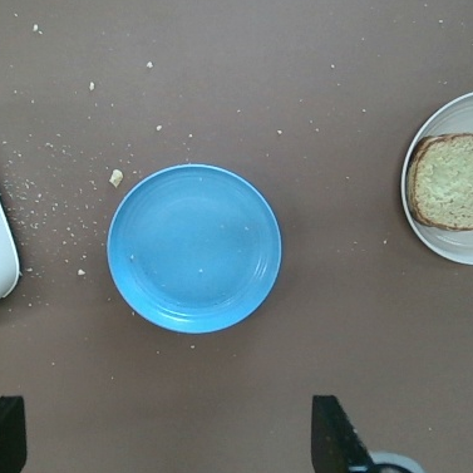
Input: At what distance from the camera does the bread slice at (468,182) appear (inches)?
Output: roughly 21.1 inches
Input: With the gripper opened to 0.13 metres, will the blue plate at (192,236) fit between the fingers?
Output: no
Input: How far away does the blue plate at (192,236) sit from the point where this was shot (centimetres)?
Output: roughly 56.8 centimetres
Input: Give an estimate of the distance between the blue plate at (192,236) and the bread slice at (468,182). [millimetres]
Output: roughly 314 millimetres
